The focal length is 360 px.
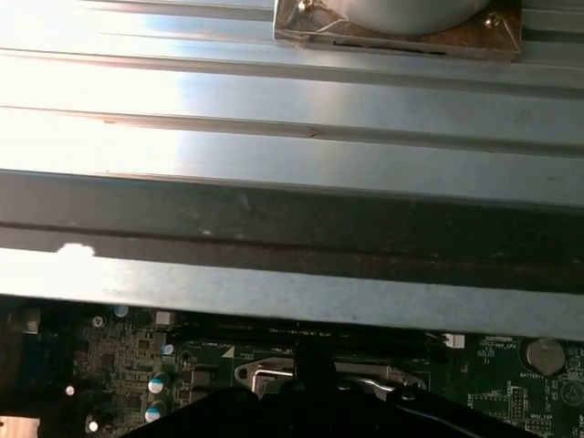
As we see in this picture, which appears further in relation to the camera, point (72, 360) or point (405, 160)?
point (405, 160)

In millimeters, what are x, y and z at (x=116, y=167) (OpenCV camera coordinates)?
(-111, -36, 230)

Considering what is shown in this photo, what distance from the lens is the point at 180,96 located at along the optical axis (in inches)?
9.26

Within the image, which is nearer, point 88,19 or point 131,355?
point 131,355

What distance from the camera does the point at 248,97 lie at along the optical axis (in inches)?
9.25

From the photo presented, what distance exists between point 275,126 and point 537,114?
16.9 centimetres

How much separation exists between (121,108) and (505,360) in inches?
10.81

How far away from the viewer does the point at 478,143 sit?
230 mm

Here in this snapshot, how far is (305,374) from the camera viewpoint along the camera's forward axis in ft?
0.406

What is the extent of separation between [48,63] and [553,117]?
13.05 inches

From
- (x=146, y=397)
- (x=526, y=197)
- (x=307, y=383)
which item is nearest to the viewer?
(x=307, y=383)

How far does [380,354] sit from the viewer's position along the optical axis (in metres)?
0.192

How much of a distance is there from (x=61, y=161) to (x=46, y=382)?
5.20 inches

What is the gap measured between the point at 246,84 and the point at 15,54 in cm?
15.4

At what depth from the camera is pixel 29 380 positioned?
0.186 metres

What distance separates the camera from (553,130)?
23.0 cm

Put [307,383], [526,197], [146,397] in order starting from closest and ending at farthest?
[307,383]
[146,397]
[526,197]

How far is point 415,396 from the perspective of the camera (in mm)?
106

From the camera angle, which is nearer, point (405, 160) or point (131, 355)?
point (131, 355)

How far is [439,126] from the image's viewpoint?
231mm

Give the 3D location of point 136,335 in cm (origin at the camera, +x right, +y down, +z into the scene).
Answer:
(-8.4, 6.1, 19.7)

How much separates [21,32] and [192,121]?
13.1cm

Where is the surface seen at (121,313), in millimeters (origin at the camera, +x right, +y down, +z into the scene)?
(-91, 49, 194)
